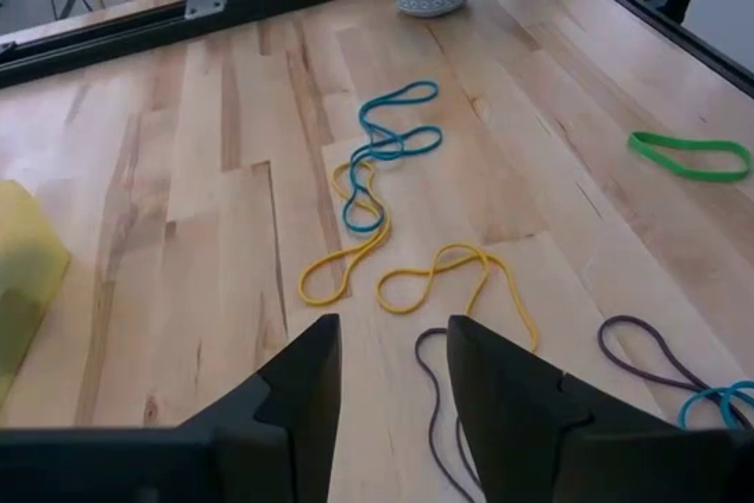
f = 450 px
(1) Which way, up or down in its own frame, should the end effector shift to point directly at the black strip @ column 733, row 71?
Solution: up
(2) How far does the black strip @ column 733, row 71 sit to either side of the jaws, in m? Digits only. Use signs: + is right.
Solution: 0.286
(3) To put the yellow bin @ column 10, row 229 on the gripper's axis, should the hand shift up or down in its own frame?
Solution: down
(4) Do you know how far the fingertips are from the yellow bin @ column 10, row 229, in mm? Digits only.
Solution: 301
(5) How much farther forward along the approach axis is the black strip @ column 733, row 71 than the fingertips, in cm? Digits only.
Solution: 28.3
